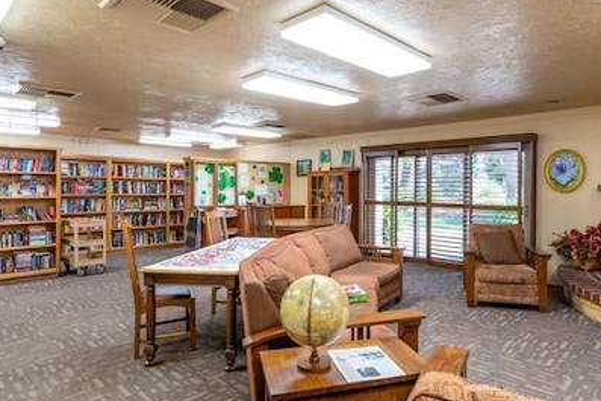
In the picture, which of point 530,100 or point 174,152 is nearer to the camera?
point 530,100

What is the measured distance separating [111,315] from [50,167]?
10.7 feet

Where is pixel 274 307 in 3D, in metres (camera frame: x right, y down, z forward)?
(-0.12, 0.56, 2.12)

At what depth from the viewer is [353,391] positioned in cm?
153

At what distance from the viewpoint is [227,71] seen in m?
3.45

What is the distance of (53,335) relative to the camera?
12.6 ft

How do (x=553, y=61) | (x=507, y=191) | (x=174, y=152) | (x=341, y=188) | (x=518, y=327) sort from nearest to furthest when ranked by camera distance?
1. (x=553, y=61)
2. (x=518, y=327)
3. (x=507, y=191)
4. (x=341, y=188)
5. (x=174, y=152)

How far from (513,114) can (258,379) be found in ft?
16.1

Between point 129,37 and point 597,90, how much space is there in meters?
4.31

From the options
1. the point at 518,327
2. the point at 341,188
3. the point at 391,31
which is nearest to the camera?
the point at 391,31

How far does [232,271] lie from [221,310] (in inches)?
65.0

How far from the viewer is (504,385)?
2.54 metres

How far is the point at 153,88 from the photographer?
13.7 ft

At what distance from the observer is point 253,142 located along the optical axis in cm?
948

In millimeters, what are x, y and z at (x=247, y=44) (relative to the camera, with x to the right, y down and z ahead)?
(-354, -1091, 2755)

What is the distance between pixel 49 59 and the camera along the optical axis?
10.8ft

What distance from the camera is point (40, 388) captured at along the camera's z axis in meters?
2.89

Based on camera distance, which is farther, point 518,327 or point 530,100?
point 530,100

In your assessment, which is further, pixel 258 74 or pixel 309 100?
pixel 309 100

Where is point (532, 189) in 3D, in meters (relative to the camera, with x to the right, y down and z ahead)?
(3.21, -0.15, 5.07)

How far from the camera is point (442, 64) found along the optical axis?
303cm

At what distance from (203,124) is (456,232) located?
4.40 meters

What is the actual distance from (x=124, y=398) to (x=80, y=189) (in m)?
6.27
